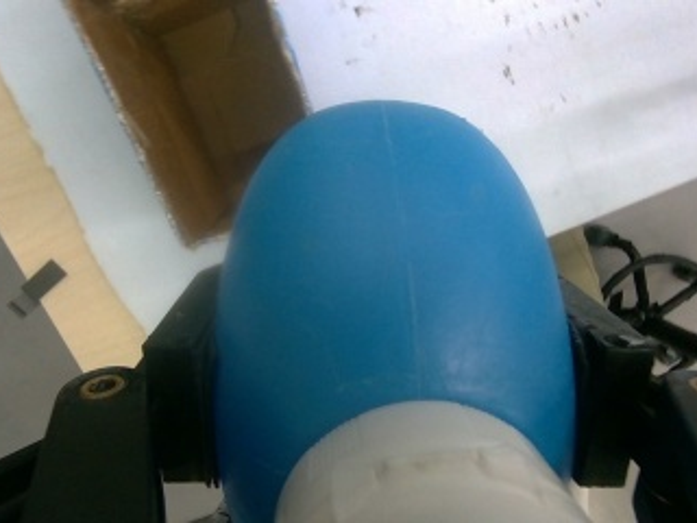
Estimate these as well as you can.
- range to pixel [255, 393]: 7 cm
- pixel [205, 286]–pixel [210, 177] distance: 31 cm
- lens-to-pixel [689, 240] distance: 119 cm
- pixel [157, 105] depth value: 32 cm
- pixel [345, 253] distance from lens: 7 cm
- Euclidean pixel [157, 105]–pixel [595, 131]: 39 cm
